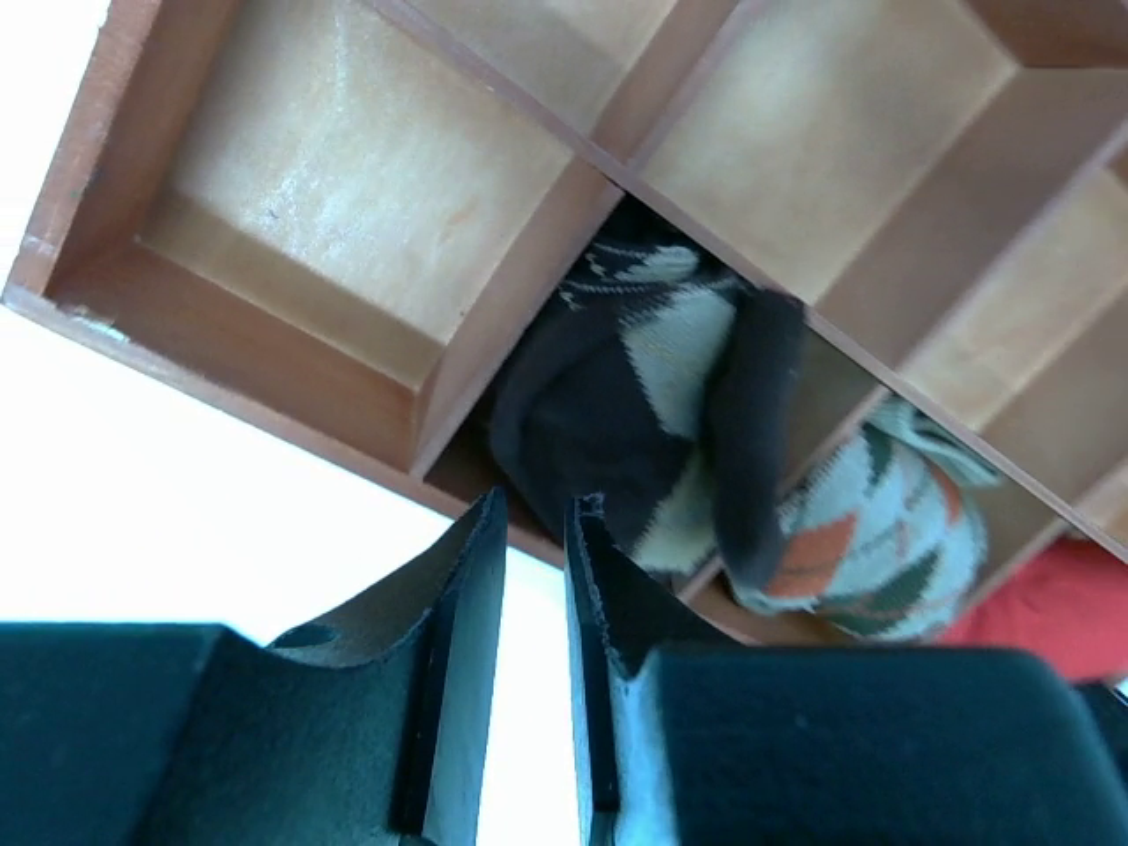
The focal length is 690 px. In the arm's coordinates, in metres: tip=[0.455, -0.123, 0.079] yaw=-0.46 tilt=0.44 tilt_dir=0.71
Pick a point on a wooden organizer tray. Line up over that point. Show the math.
Wooden organizer tray: at (311, 212)
Where the gripper would land: (526, 478)
Error right in the picture ≈ -0.048 m
Error up in the picture ≈ 0.052 m
Picture right, in the arm's axes = (cos(yaw), sin(yaw)) = (cos(-0.46), sin(-0.46)) = (0.896, -0.444)
Picture up, in the arm's axes = (-sin(yaw), cos(yaw)) = (0.444, 0.896)
Move = error right × picture right + error up × picture up = -0.048 × (0.896, -0.444) + 0.052 × (0.444, 0.896) = (-0.020, 0.068) m
Target = tip + move = (0.455, -0.123) + (-0.020, 0.068) = (0.435, -0.055) m
Distance to move = √((-0.020)² + 0.068²) = 0.071 m
Lined up already (within 0.02 m)? 0.071 ≥ 0.02, so no
